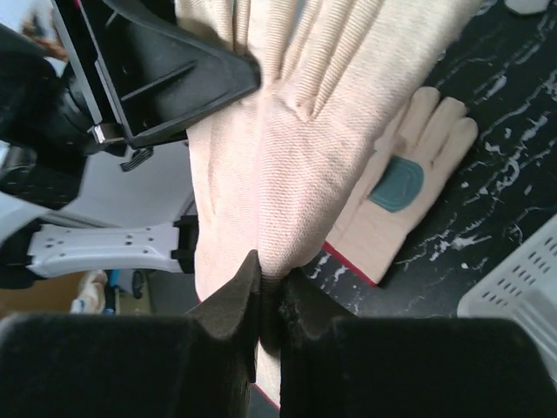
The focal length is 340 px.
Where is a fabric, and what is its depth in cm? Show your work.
Position in the image: (430, 134)
Edge pixels: (347, 261), (453, 98)
Size in the image = √((453 − 347)² + (261 − 98)²) = 194 px
True size ≈ 23.3 cm
Depth = focal length × true size ÷ size in the image = 340 × 23.3 ÷ 194 = 40.8 cm
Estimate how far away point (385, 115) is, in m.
0.110
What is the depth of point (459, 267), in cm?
35.4
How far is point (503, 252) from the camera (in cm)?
32.9
